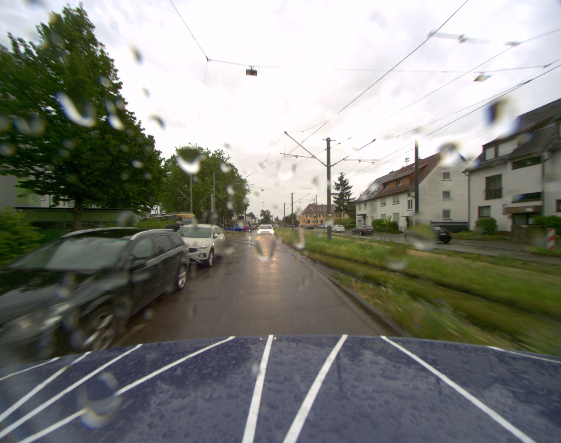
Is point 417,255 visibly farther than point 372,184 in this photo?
No

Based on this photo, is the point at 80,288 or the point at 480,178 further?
the point at 480,178

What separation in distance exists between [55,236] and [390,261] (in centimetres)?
1595

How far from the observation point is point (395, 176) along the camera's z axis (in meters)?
40.3

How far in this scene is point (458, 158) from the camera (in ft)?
103

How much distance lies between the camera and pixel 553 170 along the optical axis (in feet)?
55.5

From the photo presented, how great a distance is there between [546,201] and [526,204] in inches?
47.2

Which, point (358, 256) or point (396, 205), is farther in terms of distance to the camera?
point (396, 205)

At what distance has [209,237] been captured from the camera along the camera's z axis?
28.3 ft

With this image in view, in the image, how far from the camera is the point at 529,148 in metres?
18.3

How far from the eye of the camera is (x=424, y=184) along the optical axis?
103 ft

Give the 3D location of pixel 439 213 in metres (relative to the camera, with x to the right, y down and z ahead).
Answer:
(21.89, -1.06, 31.35)

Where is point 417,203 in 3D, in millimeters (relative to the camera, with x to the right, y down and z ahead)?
(15835, -2018, 26142)

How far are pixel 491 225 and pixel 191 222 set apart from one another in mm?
32793

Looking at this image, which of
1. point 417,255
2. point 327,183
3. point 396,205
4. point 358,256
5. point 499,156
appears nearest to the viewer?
point 358,256

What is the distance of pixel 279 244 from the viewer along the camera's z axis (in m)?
17.1

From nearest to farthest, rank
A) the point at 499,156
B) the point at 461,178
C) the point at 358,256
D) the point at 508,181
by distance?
1. the point at 358,256
2. the point at 508,181
3. the point at 499,156
4. the point at 461,178

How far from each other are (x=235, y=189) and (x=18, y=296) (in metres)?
42.0

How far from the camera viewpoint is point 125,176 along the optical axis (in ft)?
35.5

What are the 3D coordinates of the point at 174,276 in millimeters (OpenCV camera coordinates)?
(-2354, 1206, 4690)

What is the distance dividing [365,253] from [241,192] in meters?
35.7

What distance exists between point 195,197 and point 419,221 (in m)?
33.2

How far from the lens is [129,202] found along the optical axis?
57.9 feet
